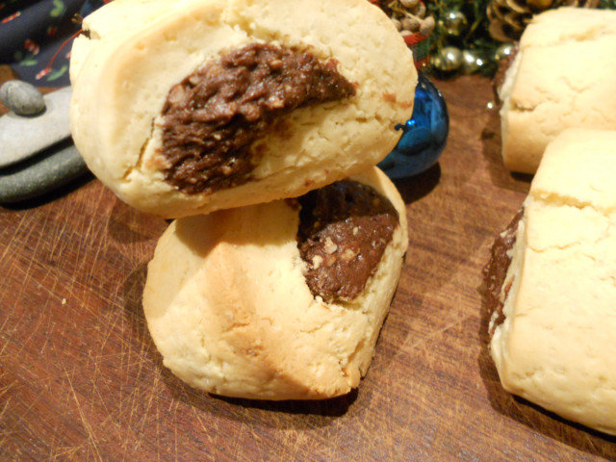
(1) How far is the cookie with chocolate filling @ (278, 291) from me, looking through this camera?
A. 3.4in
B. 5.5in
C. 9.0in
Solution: B
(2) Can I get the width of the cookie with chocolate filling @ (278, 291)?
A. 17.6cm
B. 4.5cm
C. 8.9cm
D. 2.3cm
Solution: B
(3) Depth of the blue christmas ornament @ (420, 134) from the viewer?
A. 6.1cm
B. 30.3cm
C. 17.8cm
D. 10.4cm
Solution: C
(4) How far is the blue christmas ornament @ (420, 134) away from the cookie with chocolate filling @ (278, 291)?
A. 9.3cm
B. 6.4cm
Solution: B
